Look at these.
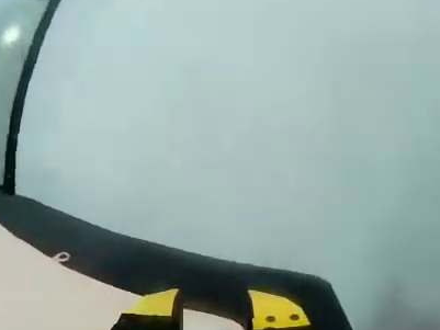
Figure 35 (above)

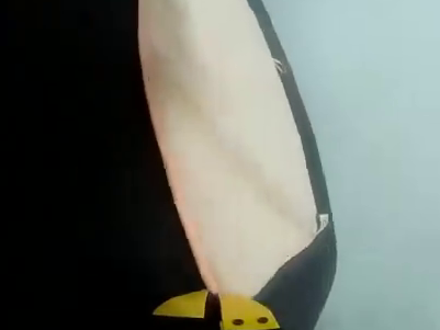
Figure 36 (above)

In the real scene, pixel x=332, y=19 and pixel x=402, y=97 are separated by 37.0 cm, point to point.
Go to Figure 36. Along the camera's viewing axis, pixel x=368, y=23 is 55.4 cm out.
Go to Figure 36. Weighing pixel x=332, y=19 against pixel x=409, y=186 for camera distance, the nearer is pixel x=409, y=186.
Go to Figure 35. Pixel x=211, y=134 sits 57.1 cm from the camera.
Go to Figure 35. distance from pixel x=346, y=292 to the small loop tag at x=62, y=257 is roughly 67.1 cm
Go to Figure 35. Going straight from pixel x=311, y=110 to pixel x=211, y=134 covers 25.2 cm.
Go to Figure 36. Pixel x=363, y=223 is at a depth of 54.8 cm.
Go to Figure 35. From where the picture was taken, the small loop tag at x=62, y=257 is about 35.8 cm away.
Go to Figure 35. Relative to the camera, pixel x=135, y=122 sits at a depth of 62.1 cm.
